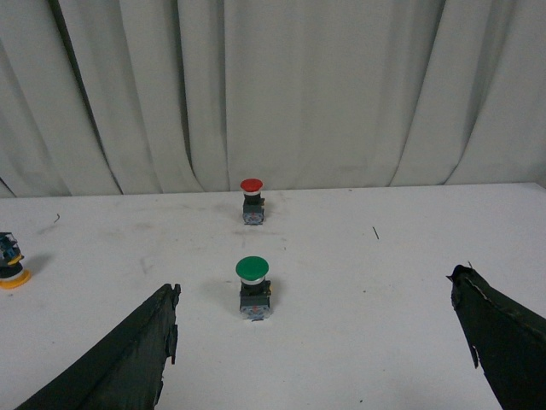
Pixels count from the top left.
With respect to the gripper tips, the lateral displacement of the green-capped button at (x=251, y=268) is 3.4 centimeters to the left.
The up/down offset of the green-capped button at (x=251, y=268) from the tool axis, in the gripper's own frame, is 18.4 centimeters down.
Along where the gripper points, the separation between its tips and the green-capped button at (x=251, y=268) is 22.7 centimeters.
